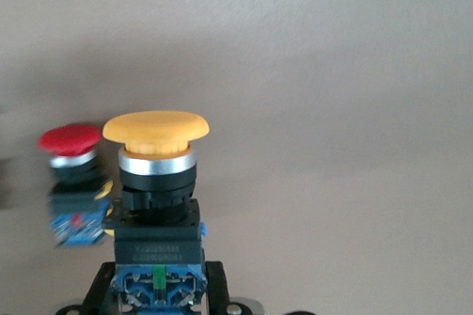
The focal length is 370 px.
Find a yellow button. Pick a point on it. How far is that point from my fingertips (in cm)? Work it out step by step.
Where the fingertips would meet: pixel (161, 280), depth ≈ 16.4 cm
Yellow button: pixel (155, 133), depth ≈ 13.7 cm
Ahead = object depth − fingertip depth = 13.7 − 16.4 = -2.7 cm
Right of the fingertips ≈ 0.0 cm
Down from the fingertips ≈ -6.5 cm
Straight-line distance = √(ahead² + right² + down²) = √((-2.7)² + 0.0² + (-6.5)²) = 7.0 cm
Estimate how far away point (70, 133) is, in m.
0.236
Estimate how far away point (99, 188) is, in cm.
24.2
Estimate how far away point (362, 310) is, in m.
0.301
